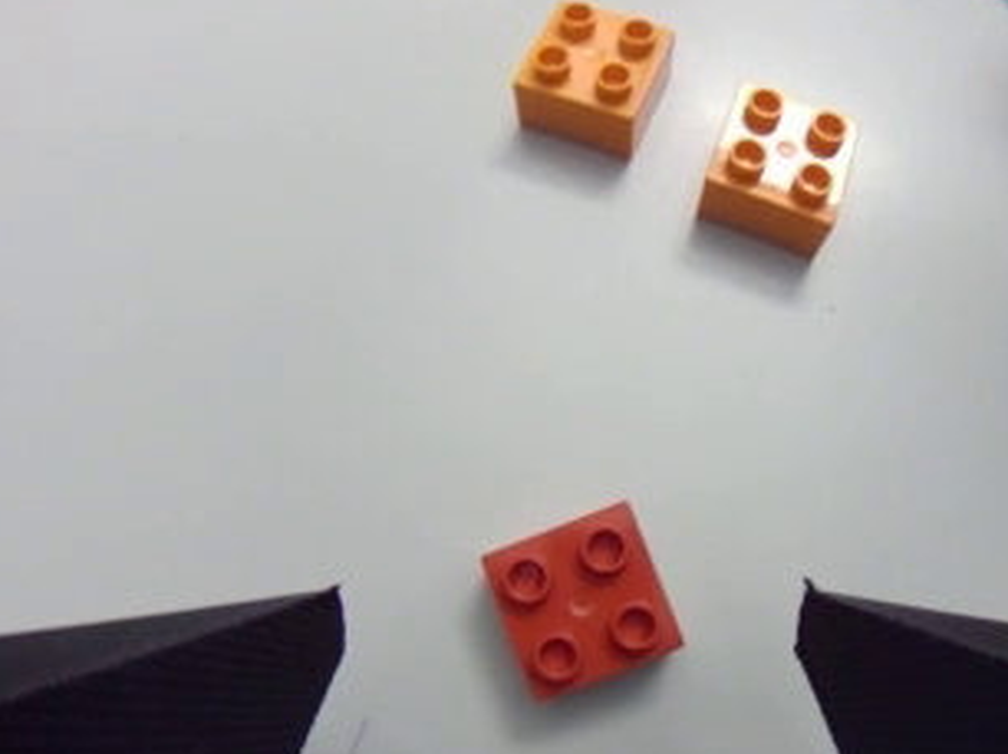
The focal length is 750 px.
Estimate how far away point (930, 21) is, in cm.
19.1
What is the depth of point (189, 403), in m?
0.173
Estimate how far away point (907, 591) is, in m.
0.156
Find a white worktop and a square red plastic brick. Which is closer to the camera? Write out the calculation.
White worktop: pixel (41, 307), depth ≈ 18.2 cm
Square red plastic brick: pixel (584, 594), depth ≈ 14.2 cm
Compare the depths: 14.2 < 18.2
Closer to the camera: square red plastic brick
